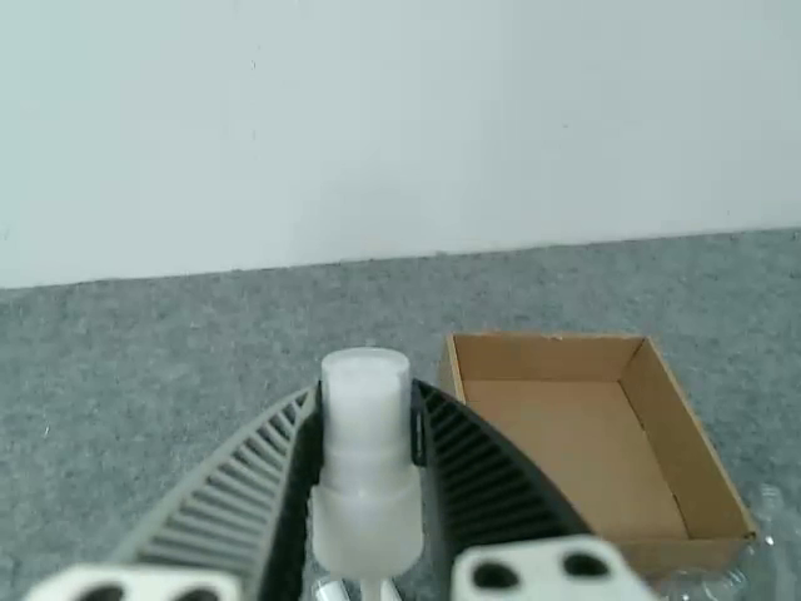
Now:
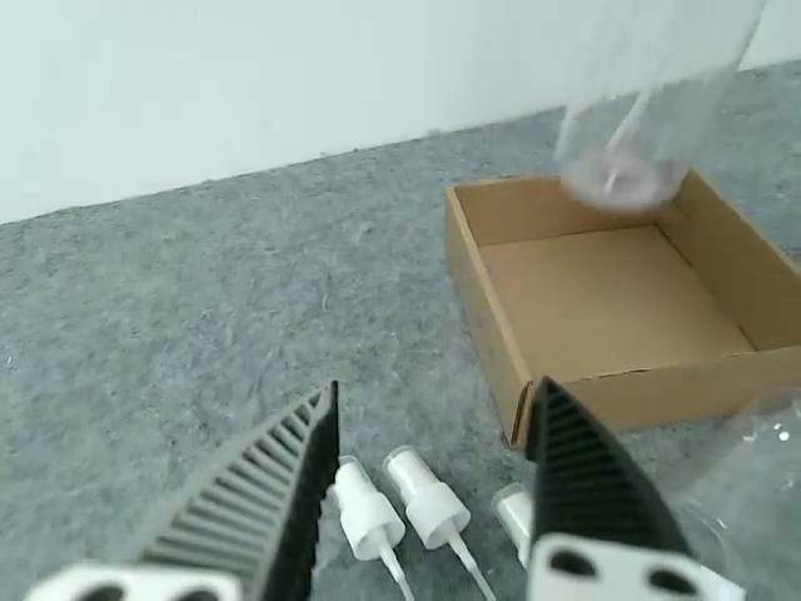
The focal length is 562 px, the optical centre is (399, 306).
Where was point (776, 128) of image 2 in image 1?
[738, 298]
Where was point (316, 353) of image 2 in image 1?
hidden
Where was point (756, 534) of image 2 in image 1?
out of view
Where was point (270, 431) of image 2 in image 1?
on the gripper
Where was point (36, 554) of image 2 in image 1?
out of view
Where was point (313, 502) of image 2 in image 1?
on the gripper
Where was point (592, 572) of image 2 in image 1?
on the gripper
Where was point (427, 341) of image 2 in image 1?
hidden
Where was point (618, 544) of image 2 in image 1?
on the gripper
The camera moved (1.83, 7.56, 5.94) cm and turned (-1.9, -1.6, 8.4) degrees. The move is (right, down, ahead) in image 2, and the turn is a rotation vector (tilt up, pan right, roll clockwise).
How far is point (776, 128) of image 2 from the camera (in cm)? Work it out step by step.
Same point in image 1: (738, 298)
Lens distortion: small
With the camera's turn undone = (738, 298) rotated by (1.9, 1.6, -8.4) degrees = (754, 227)
Parallax in y = 227 - 128 = 99 px
Pixels from centre = 227 - 306 = -79 px
Depth = (focal length * move down - pixels from centre * move ahead) / parallax = (562 * 7.56 - (-79) * 5.94) / 99 = (4248.72 - (-469.26)) / 99 = 4717.98 / 99 = 47.7 cm
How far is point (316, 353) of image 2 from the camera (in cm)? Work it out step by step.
Same point in image 1: hidden, so can't triangulate
Estimated depth ~ 34.7 cm
